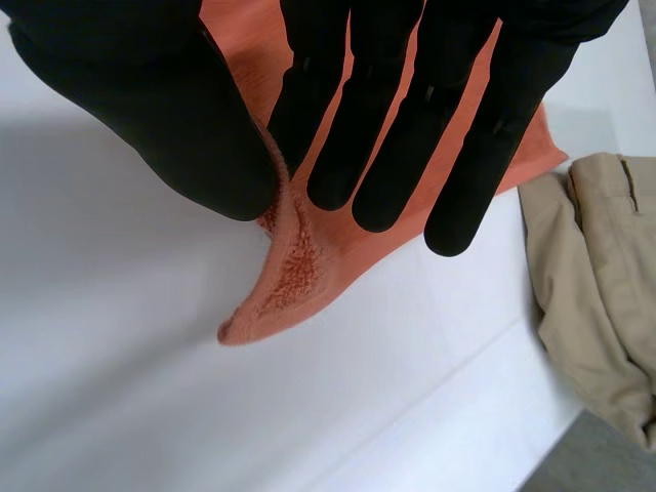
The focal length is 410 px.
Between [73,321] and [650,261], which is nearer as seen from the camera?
[73,321]

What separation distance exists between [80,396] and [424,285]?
213 millimetres

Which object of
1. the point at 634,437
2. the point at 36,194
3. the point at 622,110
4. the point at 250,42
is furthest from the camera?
the point at 622,110

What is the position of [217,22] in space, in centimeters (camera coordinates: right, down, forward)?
(-5.5, -11.4, 20.7)

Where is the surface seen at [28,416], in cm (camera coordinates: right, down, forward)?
(-12.1, 7.1, 16.3)

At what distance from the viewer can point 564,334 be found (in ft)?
1.074

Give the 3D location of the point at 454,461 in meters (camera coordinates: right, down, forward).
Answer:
(0.096, 0.161, 0.295)

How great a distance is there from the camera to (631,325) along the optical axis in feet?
1.024

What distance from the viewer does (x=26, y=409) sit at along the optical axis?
16.3 centimetres

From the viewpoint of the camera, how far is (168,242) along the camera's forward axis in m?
0.197

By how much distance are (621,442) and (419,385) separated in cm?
78.4

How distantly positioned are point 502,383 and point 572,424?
715mm

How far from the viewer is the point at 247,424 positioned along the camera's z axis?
0.212m

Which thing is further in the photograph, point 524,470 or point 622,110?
point 622,110

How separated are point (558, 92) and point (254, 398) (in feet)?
1.339

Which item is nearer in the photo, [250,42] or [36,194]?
[36,194]

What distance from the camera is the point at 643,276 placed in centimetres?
31.7

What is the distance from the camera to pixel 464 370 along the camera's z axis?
304 mm

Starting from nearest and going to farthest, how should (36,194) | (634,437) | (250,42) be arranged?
(36,194) < (250,42) < (634,437)

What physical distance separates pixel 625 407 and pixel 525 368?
72 mm

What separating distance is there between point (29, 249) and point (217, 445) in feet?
0.416

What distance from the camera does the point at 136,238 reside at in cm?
19.0

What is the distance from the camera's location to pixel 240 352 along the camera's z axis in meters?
0.212
